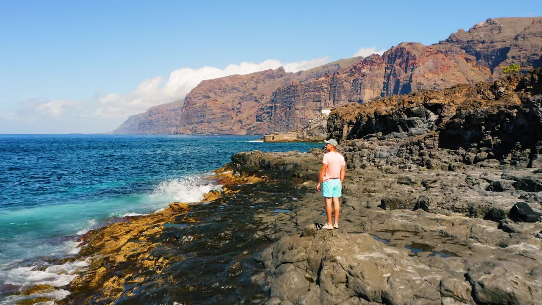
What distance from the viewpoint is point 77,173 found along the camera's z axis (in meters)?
31.7

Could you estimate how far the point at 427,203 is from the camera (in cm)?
1011

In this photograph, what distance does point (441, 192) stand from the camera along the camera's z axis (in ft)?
38.0

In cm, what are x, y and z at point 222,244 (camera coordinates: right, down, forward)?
(-150, 282, 917)

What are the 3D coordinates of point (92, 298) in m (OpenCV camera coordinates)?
(-4.19, 3.42, 7.02)

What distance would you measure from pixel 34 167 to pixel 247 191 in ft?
117

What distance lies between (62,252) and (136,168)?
27577 mm

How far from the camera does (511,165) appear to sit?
48.1ft

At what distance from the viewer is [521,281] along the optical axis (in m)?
4.82

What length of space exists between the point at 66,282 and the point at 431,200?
11.3 m

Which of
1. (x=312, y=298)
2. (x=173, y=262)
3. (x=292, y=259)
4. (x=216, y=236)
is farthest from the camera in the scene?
(x=216, y=236)

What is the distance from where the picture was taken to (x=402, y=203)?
35.3ft

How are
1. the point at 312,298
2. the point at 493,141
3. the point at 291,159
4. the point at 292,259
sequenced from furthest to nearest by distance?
1. the point at 291,159
2. the point at 493,141
3. the point at 292,259
4. the point at 312,298

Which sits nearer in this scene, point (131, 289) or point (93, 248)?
point (131, 289)

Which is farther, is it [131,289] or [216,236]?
[216,236]

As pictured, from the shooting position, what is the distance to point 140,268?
8.11 metres

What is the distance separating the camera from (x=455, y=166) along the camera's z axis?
16.4 metres

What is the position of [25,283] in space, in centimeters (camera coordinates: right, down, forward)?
(-671, 357, 815)

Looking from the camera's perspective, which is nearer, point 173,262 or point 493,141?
point 173,262

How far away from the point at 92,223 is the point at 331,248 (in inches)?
495

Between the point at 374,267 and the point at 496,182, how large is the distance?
27.9 feet

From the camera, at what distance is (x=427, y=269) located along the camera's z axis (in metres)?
5.84

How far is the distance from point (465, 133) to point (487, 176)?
7.99 m
